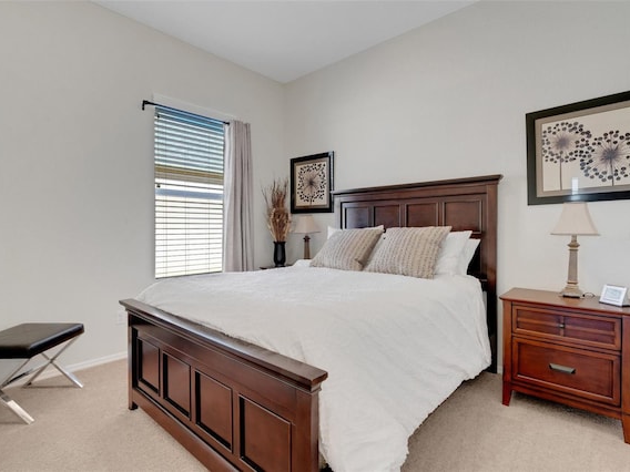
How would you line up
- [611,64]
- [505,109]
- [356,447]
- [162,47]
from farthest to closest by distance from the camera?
[162,47], [505,109], [611,64], [356,447]

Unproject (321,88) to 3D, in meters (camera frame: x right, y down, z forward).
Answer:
(0.07, -1.74, 4.04)

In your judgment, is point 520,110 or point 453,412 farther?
point 520,110

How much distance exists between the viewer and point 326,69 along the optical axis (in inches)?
156

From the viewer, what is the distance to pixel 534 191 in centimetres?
255

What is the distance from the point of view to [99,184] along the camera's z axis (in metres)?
2.89

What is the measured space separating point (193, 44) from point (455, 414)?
155 inches

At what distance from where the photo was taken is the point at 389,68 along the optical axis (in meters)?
3.40

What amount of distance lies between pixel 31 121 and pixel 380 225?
9.66 feet

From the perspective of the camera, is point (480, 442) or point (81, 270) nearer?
point (480, 442)

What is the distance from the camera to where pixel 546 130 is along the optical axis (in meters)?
2.50

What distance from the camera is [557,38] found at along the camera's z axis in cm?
247

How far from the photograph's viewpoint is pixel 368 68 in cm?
356

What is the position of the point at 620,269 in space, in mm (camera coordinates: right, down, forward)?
(1980, 219, 2238)

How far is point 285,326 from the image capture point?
51.1 inches

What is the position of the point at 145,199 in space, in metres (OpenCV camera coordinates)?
(-1.57, -0.34, 3.19)

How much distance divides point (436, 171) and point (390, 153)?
1.70 feet

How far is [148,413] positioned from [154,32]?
10.6 feet

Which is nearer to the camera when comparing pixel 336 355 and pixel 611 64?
pixel 336 355

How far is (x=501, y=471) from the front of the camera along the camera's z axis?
1.58m

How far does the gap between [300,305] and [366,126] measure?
2606 mm

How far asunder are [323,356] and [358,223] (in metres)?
2.44

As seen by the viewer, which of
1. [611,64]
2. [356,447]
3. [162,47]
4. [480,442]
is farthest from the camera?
[162,47]
